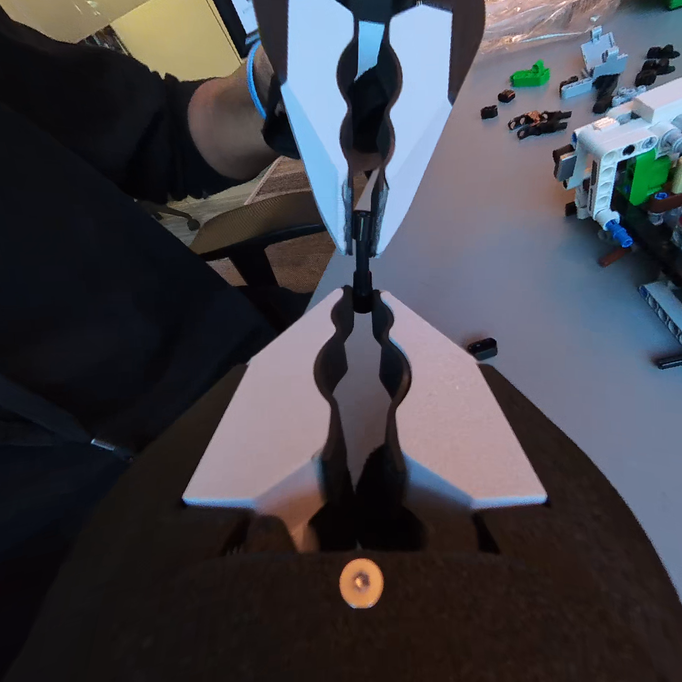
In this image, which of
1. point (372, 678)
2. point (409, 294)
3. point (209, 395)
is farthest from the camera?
point (409, 294)

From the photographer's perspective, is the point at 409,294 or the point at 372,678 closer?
the point at 372,678

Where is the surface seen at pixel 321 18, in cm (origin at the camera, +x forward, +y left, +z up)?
(13.5, 0.6, 12.2)

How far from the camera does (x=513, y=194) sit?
0.254m

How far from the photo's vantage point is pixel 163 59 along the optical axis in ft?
9.121

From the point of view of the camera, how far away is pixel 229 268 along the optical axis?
1490mm

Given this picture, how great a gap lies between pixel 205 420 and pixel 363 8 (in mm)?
174

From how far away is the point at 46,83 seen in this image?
30.0 cm

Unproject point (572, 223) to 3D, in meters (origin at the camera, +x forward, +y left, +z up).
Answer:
(0.217, -0.147, 0.075)

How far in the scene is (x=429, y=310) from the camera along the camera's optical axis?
0.740 feet

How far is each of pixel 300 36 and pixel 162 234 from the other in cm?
25.8

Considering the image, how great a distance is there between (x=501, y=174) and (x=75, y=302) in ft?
1.083

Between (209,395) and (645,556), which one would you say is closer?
(645,556)

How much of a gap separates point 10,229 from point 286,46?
22.8cm

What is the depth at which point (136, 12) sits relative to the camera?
2390mm

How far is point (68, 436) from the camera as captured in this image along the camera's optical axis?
25.6 centimetres

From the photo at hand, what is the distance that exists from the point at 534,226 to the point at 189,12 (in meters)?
3.084

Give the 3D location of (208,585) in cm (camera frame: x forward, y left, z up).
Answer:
(5.2, 1.7, -3.3)

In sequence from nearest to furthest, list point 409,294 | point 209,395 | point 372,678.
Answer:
point 372,678, point 209,395, point 409,294

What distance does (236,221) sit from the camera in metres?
0.517

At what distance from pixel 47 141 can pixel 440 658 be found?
373mm

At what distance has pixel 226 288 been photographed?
1.296 feet
